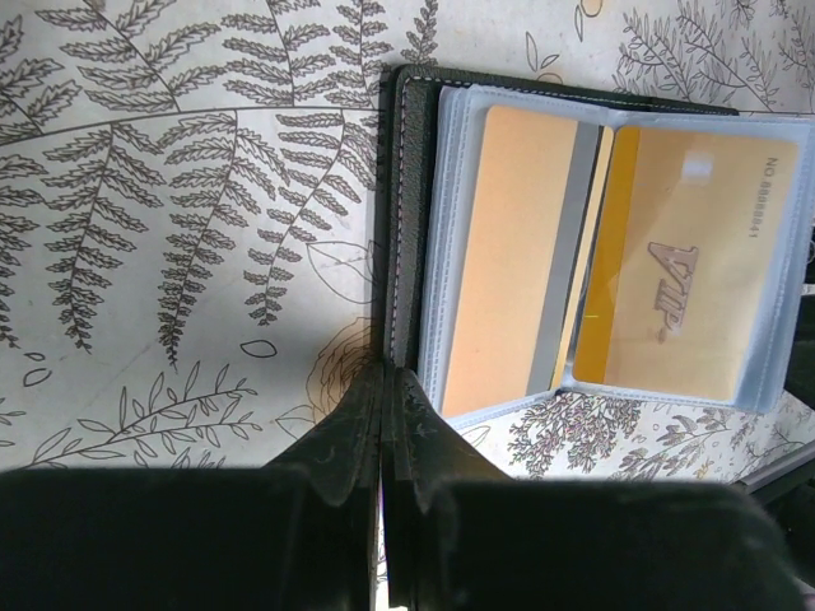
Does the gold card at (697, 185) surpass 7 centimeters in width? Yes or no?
No.
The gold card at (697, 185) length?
3.2 inches.
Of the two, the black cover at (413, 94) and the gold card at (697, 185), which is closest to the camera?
The black cover.
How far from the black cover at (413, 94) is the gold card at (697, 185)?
3.7 inches.
